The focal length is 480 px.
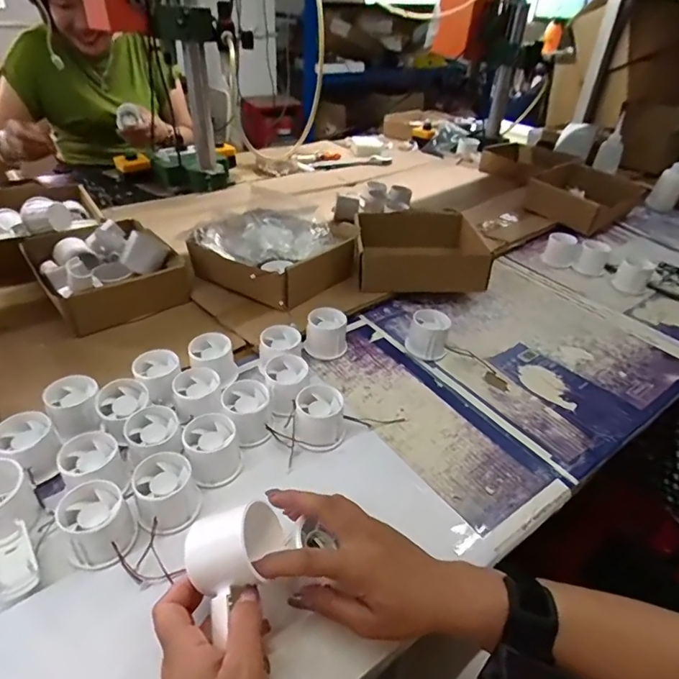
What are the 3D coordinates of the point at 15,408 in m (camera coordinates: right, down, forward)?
(-0.370, 0.078, 0.543)

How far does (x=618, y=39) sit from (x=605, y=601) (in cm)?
185.5

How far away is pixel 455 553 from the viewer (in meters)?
0.441

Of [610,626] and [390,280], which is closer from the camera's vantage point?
[610,626]

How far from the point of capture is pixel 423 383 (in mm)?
614

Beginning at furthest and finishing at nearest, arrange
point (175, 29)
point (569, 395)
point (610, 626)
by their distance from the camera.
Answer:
1. point (175, 29)
2. point (569, 395)
3. point (610, 626)

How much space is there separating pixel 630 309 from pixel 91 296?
857 millimetres

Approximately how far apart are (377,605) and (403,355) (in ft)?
1.210

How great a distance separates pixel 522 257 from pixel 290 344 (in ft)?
1.879

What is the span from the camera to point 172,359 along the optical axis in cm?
56.4

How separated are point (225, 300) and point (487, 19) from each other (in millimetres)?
1198

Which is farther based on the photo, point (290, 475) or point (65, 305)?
point (65, 305)

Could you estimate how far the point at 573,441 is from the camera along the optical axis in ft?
1.829

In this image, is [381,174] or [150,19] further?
[381,174]

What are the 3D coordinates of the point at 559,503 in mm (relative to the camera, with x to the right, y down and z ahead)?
(227, 170, 492)

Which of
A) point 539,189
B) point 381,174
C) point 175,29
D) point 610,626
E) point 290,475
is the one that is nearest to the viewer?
point 610,626

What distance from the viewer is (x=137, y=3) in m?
0.911

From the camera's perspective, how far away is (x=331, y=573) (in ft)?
1.123

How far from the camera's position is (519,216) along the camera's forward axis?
1.130 m

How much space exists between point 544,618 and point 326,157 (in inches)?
51.89

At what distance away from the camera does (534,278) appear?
88.5 centimetres

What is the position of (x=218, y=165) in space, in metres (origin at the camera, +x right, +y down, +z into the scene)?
(-0.287, -0.413, 1.128)

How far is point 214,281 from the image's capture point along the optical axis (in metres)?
0.766
